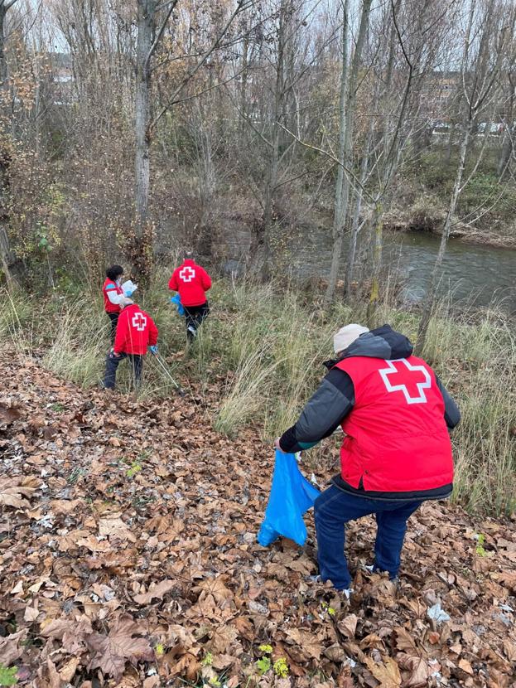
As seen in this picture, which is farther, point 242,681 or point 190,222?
point 190,222

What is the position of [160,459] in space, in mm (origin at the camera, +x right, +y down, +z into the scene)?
(-892, 1054, 3964)

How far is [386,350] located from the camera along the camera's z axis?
2339 mm

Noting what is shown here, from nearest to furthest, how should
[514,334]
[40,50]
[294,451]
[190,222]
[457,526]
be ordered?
[294,451], [457,526], [514,334], [190,222], [40,50]

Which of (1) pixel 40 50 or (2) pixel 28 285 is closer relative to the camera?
(2) pixel 28 285

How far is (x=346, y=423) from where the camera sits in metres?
2.39

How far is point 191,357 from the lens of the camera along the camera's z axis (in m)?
6.85

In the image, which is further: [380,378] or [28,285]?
[28,285]

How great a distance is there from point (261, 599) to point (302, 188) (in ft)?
42.6

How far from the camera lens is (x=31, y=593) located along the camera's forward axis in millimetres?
2302

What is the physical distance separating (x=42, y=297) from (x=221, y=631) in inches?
296

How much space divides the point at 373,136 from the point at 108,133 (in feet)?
19.0

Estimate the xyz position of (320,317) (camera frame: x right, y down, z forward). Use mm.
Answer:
(1254, -526, 8775)

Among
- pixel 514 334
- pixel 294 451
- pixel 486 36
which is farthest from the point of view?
pixel 514 334

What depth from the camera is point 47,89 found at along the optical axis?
16.7 meters

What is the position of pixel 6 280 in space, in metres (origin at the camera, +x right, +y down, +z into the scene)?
(-4.61, -1.16, 7.94)

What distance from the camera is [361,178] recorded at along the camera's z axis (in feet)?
30.7

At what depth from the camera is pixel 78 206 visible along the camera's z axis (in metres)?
8.57

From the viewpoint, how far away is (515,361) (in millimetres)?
6449

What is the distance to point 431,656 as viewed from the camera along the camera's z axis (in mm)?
2315

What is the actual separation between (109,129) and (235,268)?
4651 mm

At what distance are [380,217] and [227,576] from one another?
5.15 metres

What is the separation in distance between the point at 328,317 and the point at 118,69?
410 inches
